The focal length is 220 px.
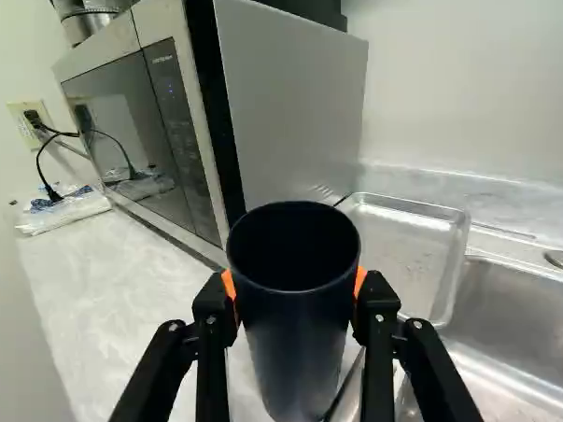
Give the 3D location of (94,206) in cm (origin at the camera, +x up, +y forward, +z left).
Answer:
(0.9, 57.7, 46.6)

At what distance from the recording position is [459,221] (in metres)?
0.411

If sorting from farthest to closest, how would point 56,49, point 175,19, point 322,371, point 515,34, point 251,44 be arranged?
point 56,49 > point 515,34 > point 251,44 > point 175,19 > point 322,371

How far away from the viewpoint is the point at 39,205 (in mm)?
545

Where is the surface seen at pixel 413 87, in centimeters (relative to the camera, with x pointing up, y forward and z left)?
(25.1, 44.8, -26.8)

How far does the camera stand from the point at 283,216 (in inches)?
5.97

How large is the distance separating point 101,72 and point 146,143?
0.368 feet

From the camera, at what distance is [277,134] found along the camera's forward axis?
28.5cm

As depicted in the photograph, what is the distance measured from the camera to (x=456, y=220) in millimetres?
420

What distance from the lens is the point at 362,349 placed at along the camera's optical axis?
0.222m

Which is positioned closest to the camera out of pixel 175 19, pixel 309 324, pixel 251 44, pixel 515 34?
pixel 309 324

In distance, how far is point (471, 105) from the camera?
0.399m

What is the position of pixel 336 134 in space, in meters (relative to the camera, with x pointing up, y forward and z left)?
(0.137, 0.406, -0.100)

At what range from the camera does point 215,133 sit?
0.222m

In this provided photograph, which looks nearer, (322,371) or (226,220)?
(322,371)

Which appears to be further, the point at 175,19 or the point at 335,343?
the point at 175,19

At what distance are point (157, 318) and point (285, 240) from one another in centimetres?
23.4

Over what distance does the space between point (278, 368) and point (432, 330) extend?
0.283 ft

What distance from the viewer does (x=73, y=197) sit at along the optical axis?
23.05 inches

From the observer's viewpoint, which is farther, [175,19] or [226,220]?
[226,220]

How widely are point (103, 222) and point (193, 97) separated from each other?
0.489 m

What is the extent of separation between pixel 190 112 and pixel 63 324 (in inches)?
12.51

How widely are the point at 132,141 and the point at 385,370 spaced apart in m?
0.403
